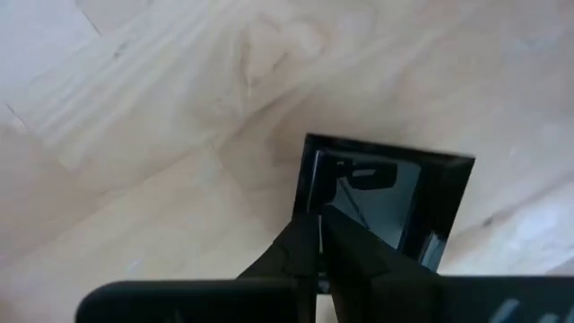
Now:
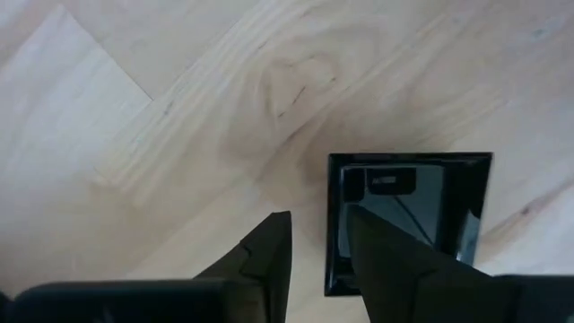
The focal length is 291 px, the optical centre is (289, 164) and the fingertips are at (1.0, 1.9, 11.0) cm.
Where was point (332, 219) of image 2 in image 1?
[296, 206]
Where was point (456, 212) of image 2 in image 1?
[424, 216]
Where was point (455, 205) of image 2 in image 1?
[427, 206]
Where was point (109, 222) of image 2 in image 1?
[24, 180]
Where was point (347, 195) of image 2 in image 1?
[318, 184]
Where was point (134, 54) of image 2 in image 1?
out of view
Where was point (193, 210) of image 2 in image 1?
[135, 178]
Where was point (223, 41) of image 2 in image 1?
out of view
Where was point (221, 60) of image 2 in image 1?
[194, 2]
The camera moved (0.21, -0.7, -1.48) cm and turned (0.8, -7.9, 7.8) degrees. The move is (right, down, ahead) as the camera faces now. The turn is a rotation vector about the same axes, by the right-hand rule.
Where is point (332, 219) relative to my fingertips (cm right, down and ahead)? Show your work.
In image 1: (296, 206)
Lens distortion: small
Without the rotation = (296, 206) rotated by (-0.8, 7.9, -7.8) degrees = (343, 207)
Shift in y = 207 - 219 = -12 px
Pixels from centre = 207 - 164 = 43 px
Depth = (focal length × move down - pixels from centre × move ahead) / shift = (291 × (-0.7) - 43 × (-1.48)) / (-12) = (-203.7 - (-63.64)) / (-12) = -140.06 / (-12) = 11.7 cm
Right of the camera = (x - centre x) × depth / focal length = (332 - 289) × 11.7 / 291 = 1.7 cm
Down from the camera = (y - centre y) × depth / focal length = (219 - 164) × 11.7 / 291 = 2.2 cm
From the fingertips = (right, down, depth) - fingertips = (1.7, 2.2, 11.7) - (1.0, 1.9, 11.0) = (0.7, 0.3, 0.7) cm
Is that point where the fingertips would close? maybe
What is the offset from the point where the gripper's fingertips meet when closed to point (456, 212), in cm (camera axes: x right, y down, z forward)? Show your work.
In image 1: (424, 216)
Lens distortion: small
Without the rotation = (424, 216) rotated by (-0.8, 7.9, -7.8) degrees = (484, 201)
Shift in x = 484 - 456 = 28 px
Pixels from centre = 484 - 289 = 195 px
Depth = (focal length × move right - pixels from centre × move ahead) / shift = (291 × 0.21 - 195 × (-1.48)) / 28 = (61.11 - (-288.6)) / 28 = 349.71 / 28 = 12.5 cm
Right of the camera = (x - centre x) × depth / focal length = (456 - 289) × 12.5 / 291 = 7.2 cm
Down from the camera = (y - centre y) × depth / focal length = (212 - 164) × 12.5 / 291 = 2.1 cm
From the fingertips = (right, down, depth) - fingertips = (7.2, 2.1, 12.5) - (1.0, 1.9, 11.0) = (6.2, 0.2, 1.5) cm
Is that point where the fingertips would close? no
